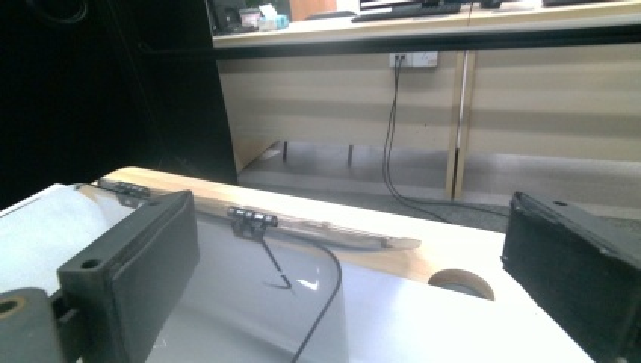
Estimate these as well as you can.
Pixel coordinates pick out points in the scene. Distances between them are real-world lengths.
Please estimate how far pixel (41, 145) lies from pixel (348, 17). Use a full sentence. Pixel (348, 17) lies at a distance from pixel (41, 145) of about 1339 millimetres.
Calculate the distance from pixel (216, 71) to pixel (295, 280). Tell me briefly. Pixel (216, 71) and pixel (295, 280) are 1084 millimetres apart.
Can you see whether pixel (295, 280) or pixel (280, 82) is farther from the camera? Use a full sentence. Of pixel (295, 280) and pixel (280, 82), the one with the larger depth is pixel (280, 82).
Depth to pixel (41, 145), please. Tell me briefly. The range from the camera to pixel (41, 145) is 1112 millimetres.
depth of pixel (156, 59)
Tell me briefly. Pixel (156, 59) appears at a camera distance of 1243 millimetres.
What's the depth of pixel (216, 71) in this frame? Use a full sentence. The estimated depth of pixel (216, 71) from the camera is 1172 millimetres.
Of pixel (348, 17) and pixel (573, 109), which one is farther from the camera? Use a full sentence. Looking at pixel (573, 109) and pixel (348, 17), the one further back is pixel (348, 17).
